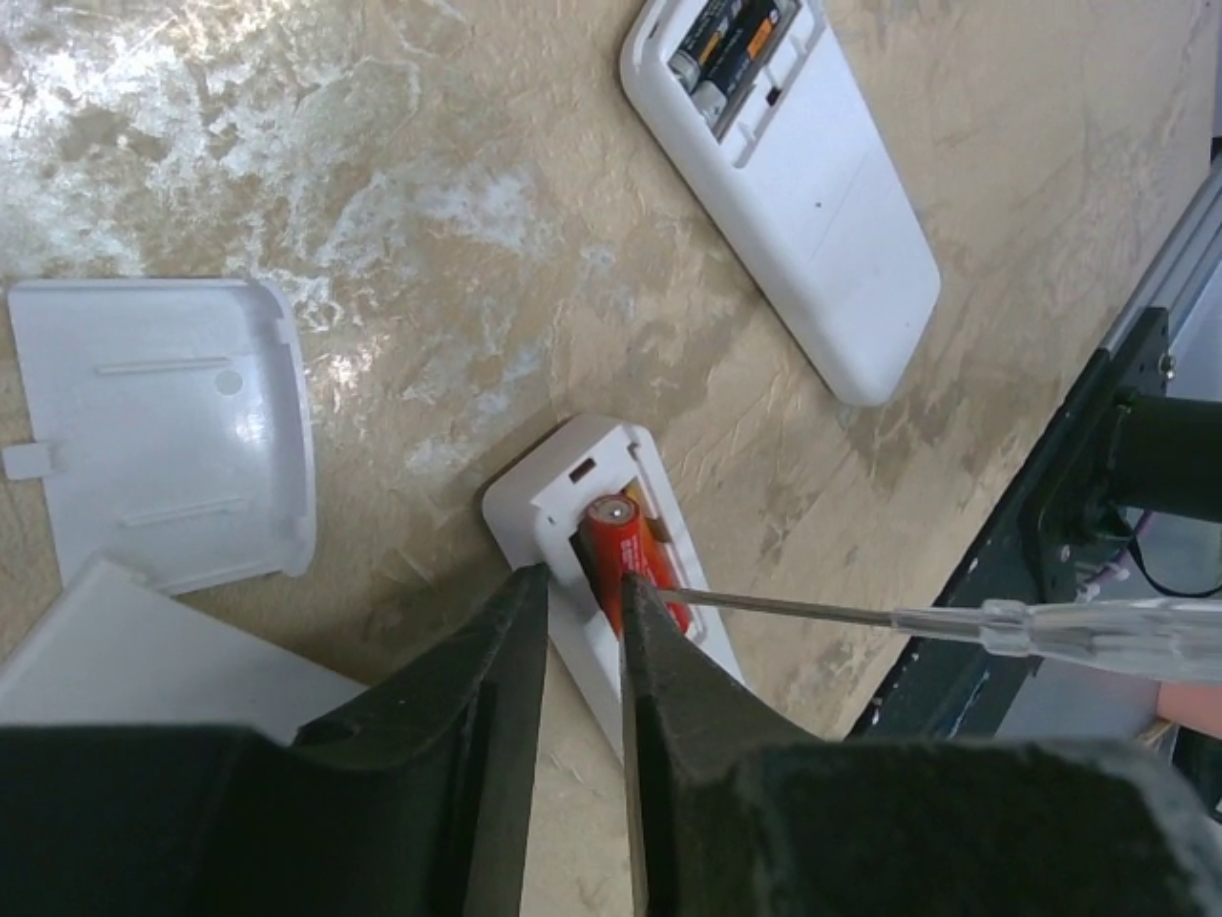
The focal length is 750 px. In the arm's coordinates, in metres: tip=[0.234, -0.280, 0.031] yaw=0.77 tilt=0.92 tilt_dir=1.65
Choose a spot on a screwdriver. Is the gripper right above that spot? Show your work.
Screwdriver: pixel (1148, 639)
Going straight down, the gripper lands at: (568, 581)
Offset right in the picture ≈ 0.047 m
Offset up in the picture ≈ 0.004 m
Picture right, in the arm's axes = (cos(yaw), sin(yaw)) = (cos(0.77), sin(0.77)) = (0.718, 0.696)
Picture up, in the arm's axes = (-sin(yaw), cos(yaw)) = (-0.696, 0.718)
Move = offset right · picture right + offset up · picture up = 0.047 · (0.718, 0.696) + 0.004 · (-0.696, 0.718) = (0.031, 0.036) m
Target = tip + move = (0.234, -0.280) + (0.031, 0.036) = (0.265, -0.244) m
Length of the move = √(0.031² + 0.036²) = 0.048 m
Lined up (within 0.02 m)? 0.048 ≥ 0.02, so no
